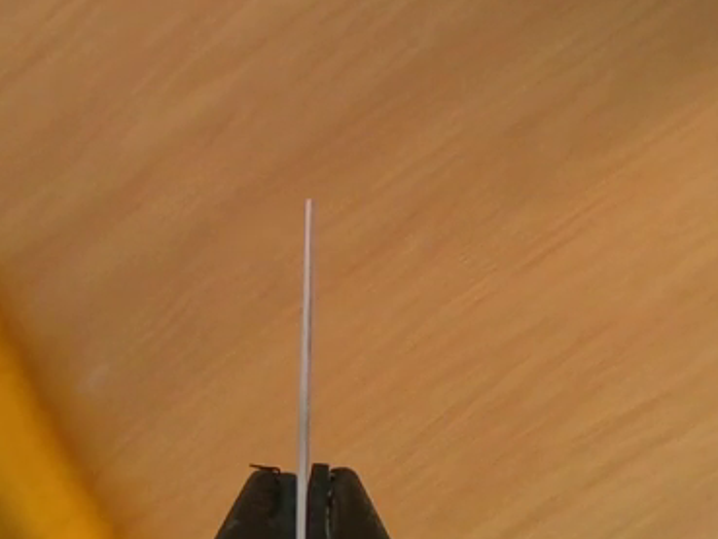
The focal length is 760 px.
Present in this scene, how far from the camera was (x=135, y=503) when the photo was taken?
374 millimetres

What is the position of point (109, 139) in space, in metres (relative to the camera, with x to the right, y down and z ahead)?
(-0.148, -0.078, 0.441)

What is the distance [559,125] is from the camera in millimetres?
380

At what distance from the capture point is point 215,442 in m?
0.37

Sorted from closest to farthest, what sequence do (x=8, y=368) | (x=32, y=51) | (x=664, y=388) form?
(x=664, y=388)
(x=8, y=368)
(x=32, y=51)

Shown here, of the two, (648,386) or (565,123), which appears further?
(565,123)

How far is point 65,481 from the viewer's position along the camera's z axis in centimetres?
35.6

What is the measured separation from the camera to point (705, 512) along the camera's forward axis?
320 millimetres

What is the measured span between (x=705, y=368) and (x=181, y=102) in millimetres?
303

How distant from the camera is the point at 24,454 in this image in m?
0.35

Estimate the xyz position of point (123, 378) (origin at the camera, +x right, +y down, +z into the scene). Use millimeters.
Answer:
(-124, 57, 395)

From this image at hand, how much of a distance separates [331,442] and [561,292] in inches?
4.99

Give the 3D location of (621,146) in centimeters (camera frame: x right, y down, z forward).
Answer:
(12.4, -5.8, 37.0)

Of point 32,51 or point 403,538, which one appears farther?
point 32,51

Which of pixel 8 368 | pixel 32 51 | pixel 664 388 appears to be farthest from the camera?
pixel 32 51

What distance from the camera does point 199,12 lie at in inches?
17.80

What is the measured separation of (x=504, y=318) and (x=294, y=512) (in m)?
0.29

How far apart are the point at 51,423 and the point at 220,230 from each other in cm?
13.7

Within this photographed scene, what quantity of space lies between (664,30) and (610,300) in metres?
0.14

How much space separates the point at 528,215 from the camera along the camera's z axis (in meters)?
0.37

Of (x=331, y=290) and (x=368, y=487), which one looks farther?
(x=331, y=290)

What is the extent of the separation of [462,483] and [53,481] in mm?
189

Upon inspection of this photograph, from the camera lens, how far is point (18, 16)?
487mm
